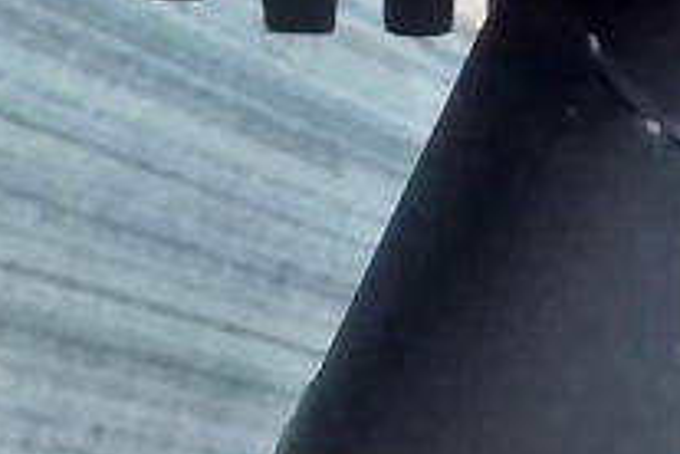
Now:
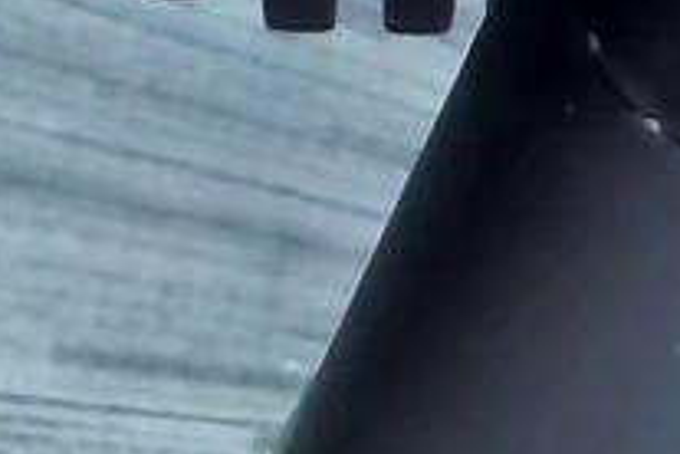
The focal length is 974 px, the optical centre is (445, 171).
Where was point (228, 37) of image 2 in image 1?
[182, 167]
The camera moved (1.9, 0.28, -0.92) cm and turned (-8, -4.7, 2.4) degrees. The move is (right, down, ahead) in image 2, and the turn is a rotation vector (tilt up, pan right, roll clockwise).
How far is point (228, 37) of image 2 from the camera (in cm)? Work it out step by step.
In image 1: (182, 167)
Lens distortion: small
Corrected for the turn = (182, 167) rotated by (8, 4.7, -2.4) degrees = (261, 41)
Disparity in x = 261 - 228 = 33 px
Pixels from centre = 261 - 445 = -184 px
Depth = (focal length * move right - pixels from centre * move ahead) / disparity = (974 * 1.9 - (-184) * (-0.92)) / 33 = (1850.6 - 169.28) / 33 = 1681.32 / 33 = 50.9 cm
